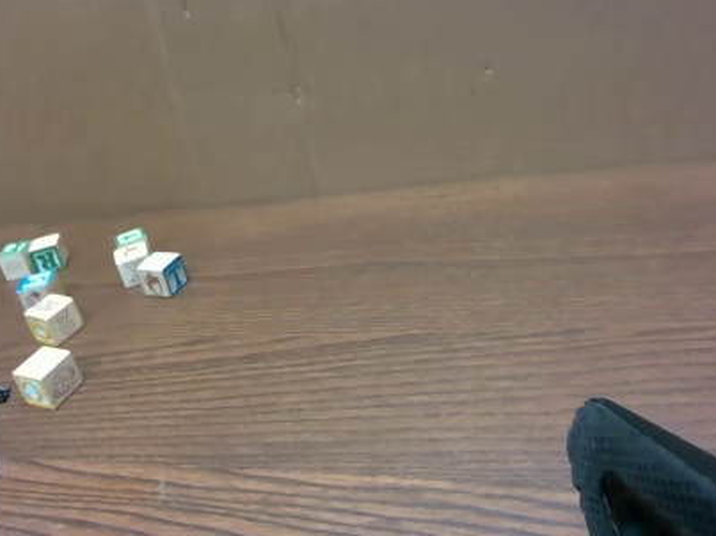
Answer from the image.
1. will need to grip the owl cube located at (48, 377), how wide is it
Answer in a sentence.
The physical width of the owl cube located at (48, 377) comes out to 1.7 in.
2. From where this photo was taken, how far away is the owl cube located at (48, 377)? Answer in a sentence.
The owl cube located at (48, 377) sits 15.8 in from the camera.
